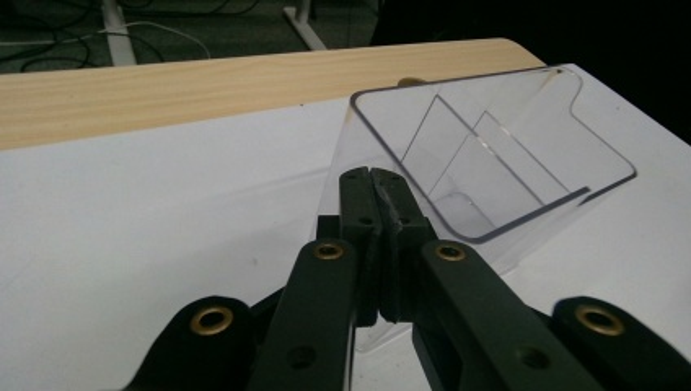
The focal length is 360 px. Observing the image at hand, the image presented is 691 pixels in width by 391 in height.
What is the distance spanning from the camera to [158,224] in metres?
0.182

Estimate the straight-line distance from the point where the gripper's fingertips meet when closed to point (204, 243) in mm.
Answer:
110

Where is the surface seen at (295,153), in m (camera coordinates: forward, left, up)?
(0.235, 0.033, 0.028)

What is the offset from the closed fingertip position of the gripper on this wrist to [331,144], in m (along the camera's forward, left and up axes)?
(0.137, 0.020, 0.038)

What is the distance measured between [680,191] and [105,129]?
1.568 feet

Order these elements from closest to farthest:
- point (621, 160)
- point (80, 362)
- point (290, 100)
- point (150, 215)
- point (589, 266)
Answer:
point (80, 362), point (621, 160), point (150, 215), point (589, 266), point (290, 100)

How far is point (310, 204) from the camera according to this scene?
213 millimetres

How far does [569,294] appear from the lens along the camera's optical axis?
0.216m

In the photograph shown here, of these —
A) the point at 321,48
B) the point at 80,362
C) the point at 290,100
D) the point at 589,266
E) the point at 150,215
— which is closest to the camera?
the point at 80,362

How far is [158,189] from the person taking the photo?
194 millimetres

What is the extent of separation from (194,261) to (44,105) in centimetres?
17.3

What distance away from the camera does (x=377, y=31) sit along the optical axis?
1.320 metres

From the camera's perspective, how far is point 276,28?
1584 millimetres

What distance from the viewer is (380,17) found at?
1.287 meters

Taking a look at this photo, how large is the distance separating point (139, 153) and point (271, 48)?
1.417 metres

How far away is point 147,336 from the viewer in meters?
0.149

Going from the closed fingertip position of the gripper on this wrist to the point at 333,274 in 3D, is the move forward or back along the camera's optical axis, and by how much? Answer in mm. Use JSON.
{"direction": "back", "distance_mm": 44}

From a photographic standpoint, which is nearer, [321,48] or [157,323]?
[157,323]

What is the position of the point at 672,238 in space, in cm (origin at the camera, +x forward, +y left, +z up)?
(27.5, -25.6, -3.4)

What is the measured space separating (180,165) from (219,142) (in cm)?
2.9

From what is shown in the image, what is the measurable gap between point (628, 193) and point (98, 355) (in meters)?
0.381

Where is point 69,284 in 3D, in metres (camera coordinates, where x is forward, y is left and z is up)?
(0.154, 0.121, -0.039)

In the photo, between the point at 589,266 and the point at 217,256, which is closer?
the point at 217,256

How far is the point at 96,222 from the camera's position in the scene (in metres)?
0.175

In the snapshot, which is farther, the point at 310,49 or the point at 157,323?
the point at 310,49

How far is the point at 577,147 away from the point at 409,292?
14.2 cm

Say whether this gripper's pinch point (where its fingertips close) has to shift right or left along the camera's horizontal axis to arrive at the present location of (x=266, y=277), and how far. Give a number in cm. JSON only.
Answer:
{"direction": "left", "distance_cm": 5.0}
